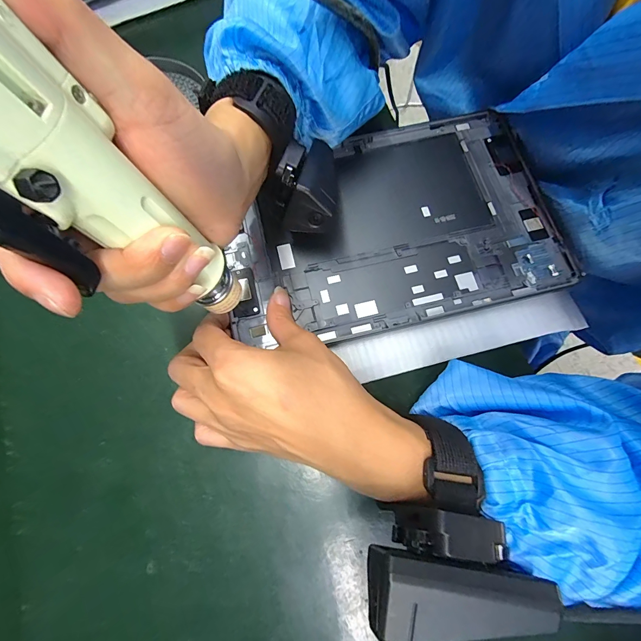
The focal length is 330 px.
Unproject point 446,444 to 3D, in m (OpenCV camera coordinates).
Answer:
(0.060, 0.059, 0.157)

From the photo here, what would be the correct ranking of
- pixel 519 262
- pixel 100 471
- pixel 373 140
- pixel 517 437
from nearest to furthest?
pixel 517 437, pixel 100 471, pixel 519 262, pixel 373 140

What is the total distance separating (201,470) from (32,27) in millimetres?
216

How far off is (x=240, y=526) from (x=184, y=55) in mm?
491

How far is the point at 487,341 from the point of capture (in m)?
0.235

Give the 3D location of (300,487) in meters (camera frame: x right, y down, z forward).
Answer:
(-0.013, 0.106, 0.211)

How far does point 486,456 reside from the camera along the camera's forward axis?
0.156 meters

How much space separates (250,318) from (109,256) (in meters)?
0.116

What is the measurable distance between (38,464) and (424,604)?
0.787 feet

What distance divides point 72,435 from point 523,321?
321 mm

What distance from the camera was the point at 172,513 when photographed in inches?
8.17

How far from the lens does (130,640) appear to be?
192mm

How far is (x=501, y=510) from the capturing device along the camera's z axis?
148 millimetres

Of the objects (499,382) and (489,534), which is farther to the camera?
(499,382)

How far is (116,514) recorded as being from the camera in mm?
207

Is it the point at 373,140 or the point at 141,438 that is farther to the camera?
the point at 373,140

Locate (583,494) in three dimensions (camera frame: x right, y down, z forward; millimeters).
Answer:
(113, 75, 143)

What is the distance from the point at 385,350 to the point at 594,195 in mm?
165

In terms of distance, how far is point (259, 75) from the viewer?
7.27 inches

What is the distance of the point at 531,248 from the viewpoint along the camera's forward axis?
25.5cm

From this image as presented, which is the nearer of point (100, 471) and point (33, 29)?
point (33, 29)

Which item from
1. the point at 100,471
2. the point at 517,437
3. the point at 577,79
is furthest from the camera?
the point at 100,471

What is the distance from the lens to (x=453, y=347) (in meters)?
0.235
